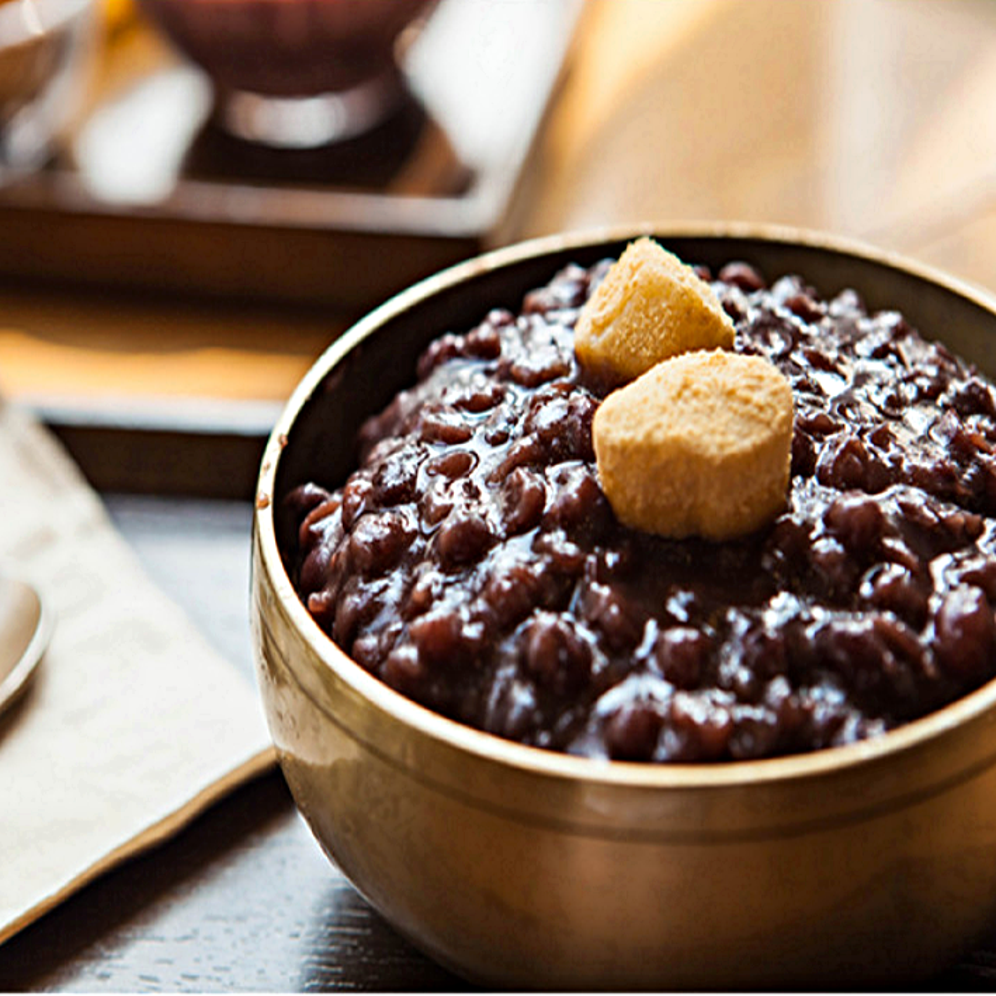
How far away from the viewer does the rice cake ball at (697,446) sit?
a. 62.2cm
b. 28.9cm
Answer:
b
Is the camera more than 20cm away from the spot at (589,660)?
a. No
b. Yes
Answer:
b
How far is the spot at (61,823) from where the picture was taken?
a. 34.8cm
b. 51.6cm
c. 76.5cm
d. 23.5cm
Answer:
a
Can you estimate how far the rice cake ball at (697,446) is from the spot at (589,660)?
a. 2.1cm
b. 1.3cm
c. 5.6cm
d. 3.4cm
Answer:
d
